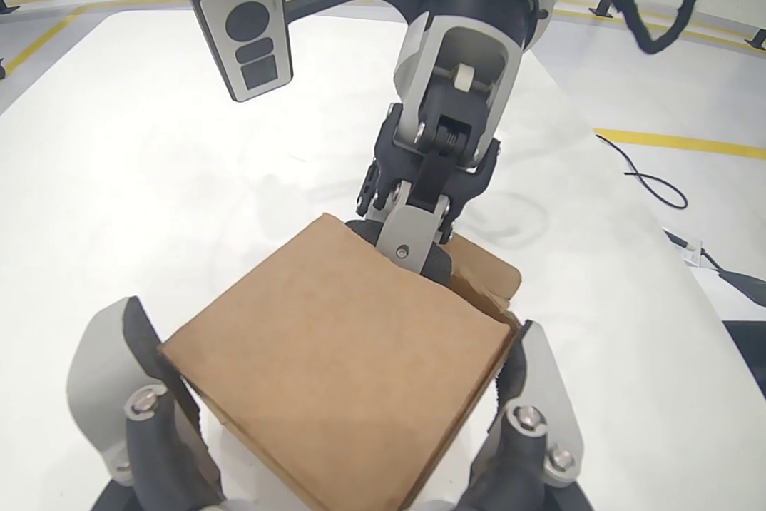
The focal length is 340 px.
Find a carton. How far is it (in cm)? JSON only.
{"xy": [334, 351], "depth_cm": 10.2}
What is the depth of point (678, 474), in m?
0.161
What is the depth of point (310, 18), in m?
0.457
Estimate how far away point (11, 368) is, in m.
0.174
